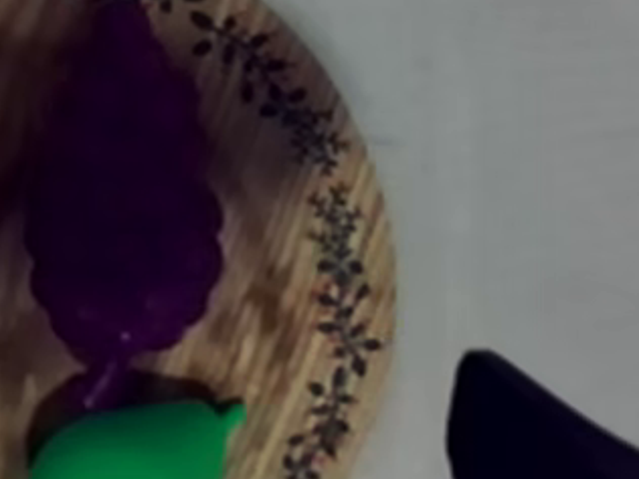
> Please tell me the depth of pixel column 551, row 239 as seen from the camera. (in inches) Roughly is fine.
14
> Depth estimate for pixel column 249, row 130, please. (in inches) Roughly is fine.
11
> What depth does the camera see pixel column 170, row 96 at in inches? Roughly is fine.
9
